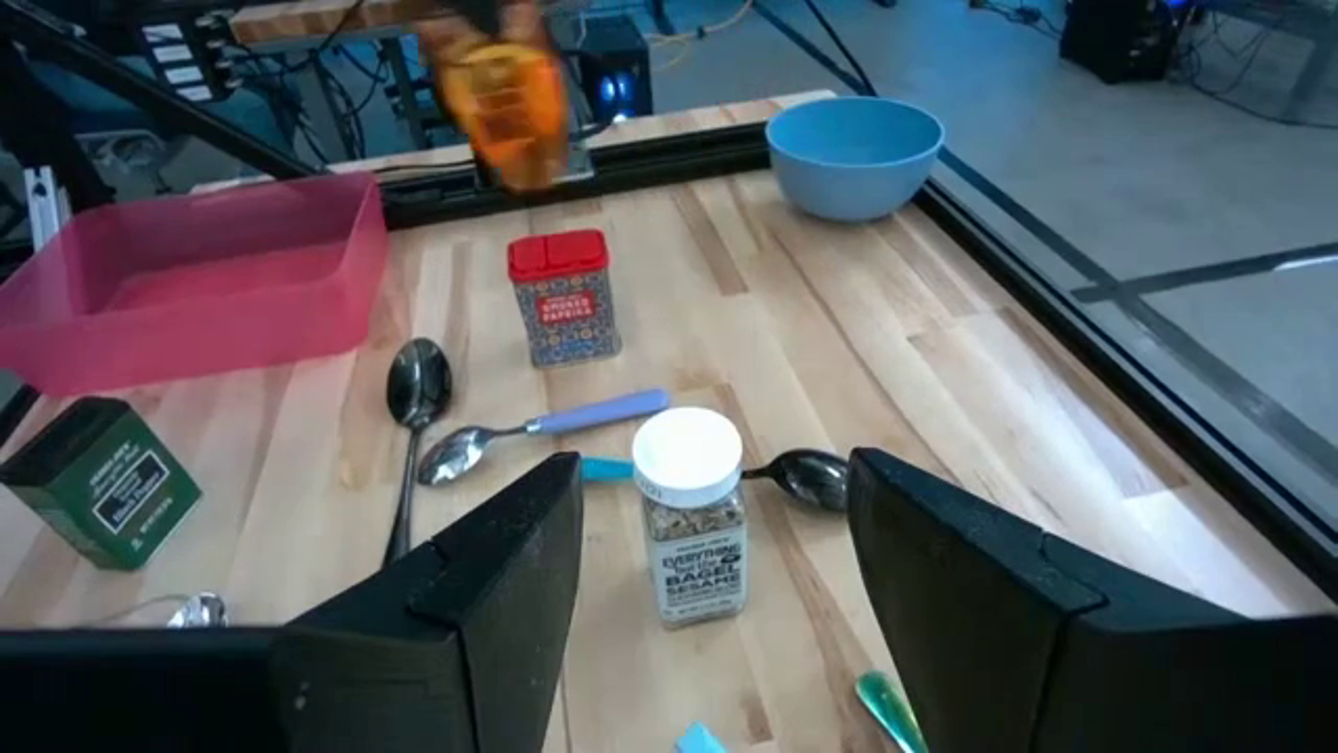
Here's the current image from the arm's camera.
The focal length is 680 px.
Pretend the robot grabs the container near <258, 249> and brings it to the white-lidded spice jar. Does the gripper carry it left or right in the frame?
right
For moving the white-lidded spice jar to the container near <258, 249>, state the direction in the image: up or down.
up
In terms of the image's left and right, which way does the container near <258, 249> go to reach the blue bowl near <858, 145>?
right
The white-lidded spice jar is the goal; which way does the blue bowl near <858, 145> move relative to the camera: farther or closer?
closer
quick one: in the image, would the blue bowl near <858, 145> go down or up to get to the white-lidded spice jar?
down
If someone dragged the container near <258, 249> to the white-lidded spice jar, would that drag bring the object closer to the camera or farther from it?
closer
Quick check: is the white-lidded spice jar narrow enough for fingers that open to 2 cm? Yes or no?
no
